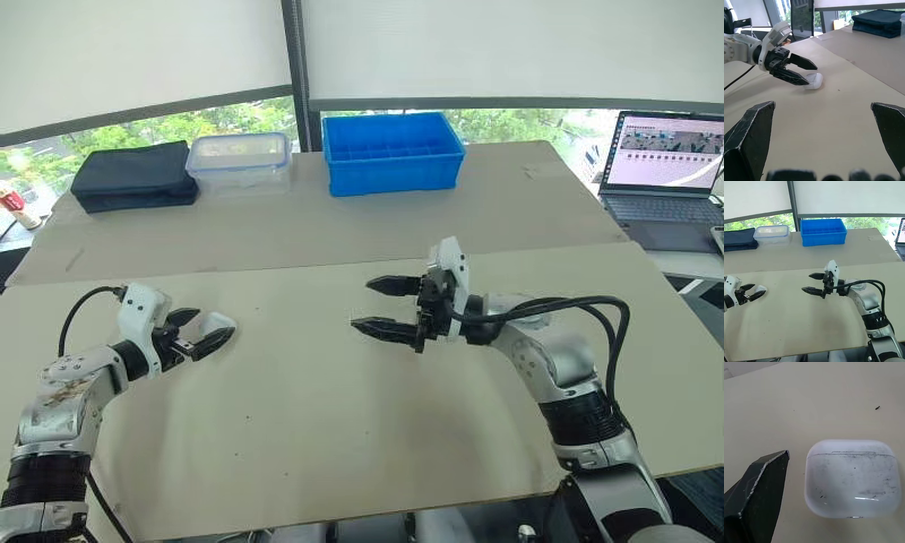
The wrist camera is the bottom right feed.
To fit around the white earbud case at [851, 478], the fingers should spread 5.5 centimeters.
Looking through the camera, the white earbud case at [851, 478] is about 11.5 centimeters away.
